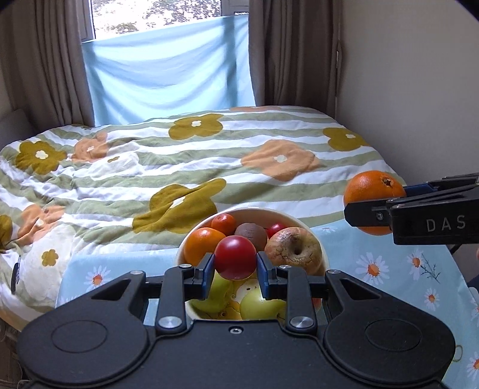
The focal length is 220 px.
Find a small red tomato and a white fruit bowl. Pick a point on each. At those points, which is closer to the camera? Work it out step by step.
Small red tomato: pixel (235, 257), depth ~ 14.2 cm
White fruit bowl: pixel (254, 212), depth ~ 34.1 cm
Depths: 14.2 < 34.1
Closer: small red tomato
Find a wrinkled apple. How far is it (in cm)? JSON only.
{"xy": [293, 248], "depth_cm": 25.5}
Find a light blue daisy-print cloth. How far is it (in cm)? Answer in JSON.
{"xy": [389, 269], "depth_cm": 28.4}
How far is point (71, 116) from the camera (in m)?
1.128
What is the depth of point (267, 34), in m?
1.031
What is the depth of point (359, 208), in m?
0.126
